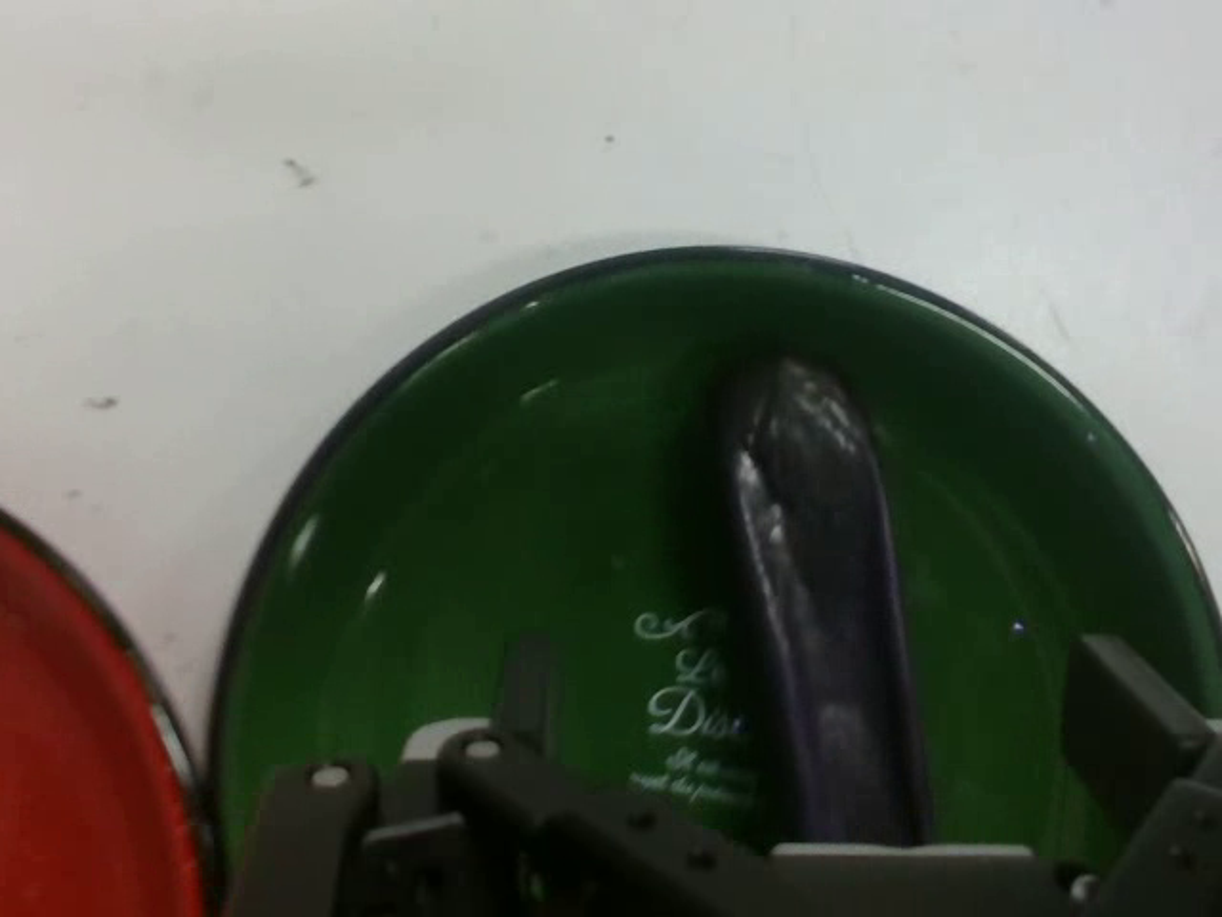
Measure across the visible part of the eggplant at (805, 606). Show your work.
Real span ≈ 3.5 cm
Opposite edges: (746, 616), (899, 593)
Span in pixels = √((899 - 746)² + (616 - 593)²) = 155 px
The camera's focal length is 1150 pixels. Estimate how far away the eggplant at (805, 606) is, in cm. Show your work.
Distance = focal length · real span / span in pixels = 1150 · 3.5 / 155 = 26.0 cm
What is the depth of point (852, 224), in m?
0.31
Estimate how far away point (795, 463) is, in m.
0.26
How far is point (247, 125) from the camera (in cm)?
32.1
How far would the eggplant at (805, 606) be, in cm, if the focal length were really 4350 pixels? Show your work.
Distance = focal length · real span / span in pixels = 4350 · 3.5 / 155 = 98.2 cm
